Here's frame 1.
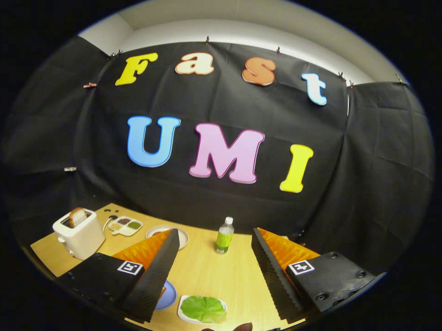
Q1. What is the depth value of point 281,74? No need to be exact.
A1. 714 millimeters

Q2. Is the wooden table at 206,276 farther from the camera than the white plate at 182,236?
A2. No

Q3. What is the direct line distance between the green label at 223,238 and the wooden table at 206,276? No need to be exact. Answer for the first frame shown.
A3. 191 millimeters

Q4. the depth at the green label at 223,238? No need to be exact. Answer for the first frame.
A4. 530 millimeters

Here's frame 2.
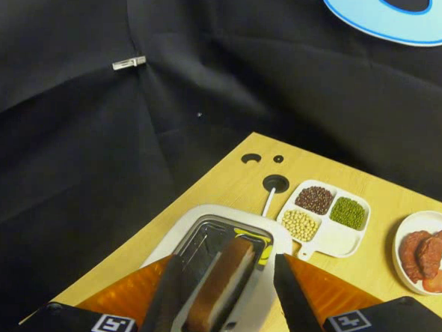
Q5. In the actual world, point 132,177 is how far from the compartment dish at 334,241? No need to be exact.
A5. 685 millimeters

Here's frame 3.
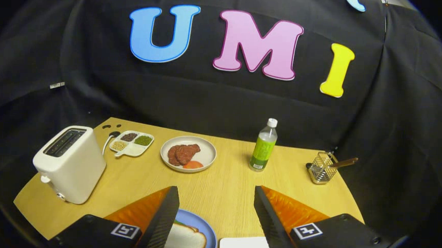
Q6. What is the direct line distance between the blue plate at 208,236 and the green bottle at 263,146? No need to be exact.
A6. 341 millimeters

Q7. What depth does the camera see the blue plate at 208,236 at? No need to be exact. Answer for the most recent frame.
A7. 302 millimeters

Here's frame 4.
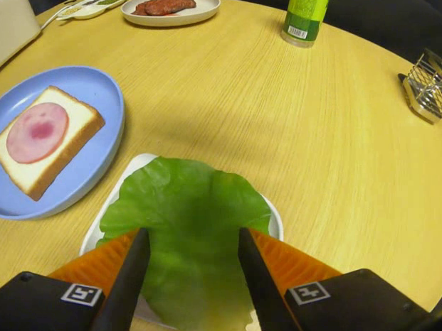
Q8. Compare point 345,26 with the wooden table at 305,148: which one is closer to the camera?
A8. The wooden table at 305,148

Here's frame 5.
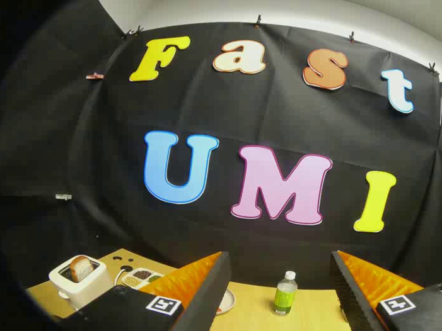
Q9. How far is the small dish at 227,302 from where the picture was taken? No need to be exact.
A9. 555 millimeters

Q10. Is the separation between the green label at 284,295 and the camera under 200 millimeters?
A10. No

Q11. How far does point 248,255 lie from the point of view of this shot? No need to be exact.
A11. 750 millimeters

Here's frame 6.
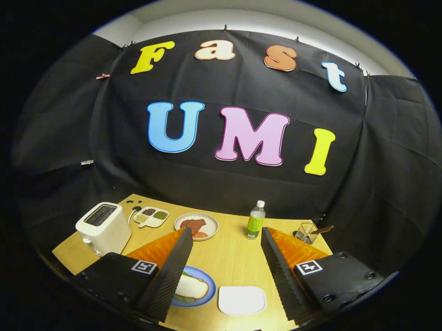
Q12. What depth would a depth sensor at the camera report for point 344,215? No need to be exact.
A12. 698 millimeters

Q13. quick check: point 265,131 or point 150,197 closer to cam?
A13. Point 265,131

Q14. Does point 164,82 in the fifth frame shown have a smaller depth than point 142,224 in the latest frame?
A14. No

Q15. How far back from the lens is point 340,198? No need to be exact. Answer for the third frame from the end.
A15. 204 millimeters

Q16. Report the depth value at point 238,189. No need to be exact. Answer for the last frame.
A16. 804 millimeters

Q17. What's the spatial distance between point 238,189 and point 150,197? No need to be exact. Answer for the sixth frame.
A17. 576 millimeters

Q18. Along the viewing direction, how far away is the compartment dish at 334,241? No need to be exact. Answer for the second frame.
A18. 358 millimeters

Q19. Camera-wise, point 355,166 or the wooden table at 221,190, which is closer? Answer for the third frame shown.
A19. The wooden table at 221,190

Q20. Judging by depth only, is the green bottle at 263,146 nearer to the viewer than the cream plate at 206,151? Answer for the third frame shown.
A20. Yes

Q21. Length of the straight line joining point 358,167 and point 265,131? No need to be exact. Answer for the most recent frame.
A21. 684 millimeters

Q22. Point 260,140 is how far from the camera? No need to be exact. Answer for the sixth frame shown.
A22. 729 millimeters

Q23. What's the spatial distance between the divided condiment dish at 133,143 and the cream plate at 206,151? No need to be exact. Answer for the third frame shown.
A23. 290 millimeters

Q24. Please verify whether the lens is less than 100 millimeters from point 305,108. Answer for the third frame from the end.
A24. No

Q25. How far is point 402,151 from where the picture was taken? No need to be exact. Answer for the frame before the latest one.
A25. 635 millimeters

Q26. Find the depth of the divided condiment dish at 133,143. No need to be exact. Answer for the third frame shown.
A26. 587 millimeters

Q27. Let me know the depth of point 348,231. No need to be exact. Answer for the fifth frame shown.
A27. 669 millimeters

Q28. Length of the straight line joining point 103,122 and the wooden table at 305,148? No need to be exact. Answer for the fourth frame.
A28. 208 millimeters

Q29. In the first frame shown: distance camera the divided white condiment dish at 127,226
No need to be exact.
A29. 594 millimeters

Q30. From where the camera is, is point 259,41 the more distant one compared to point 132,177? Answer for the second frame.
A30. No

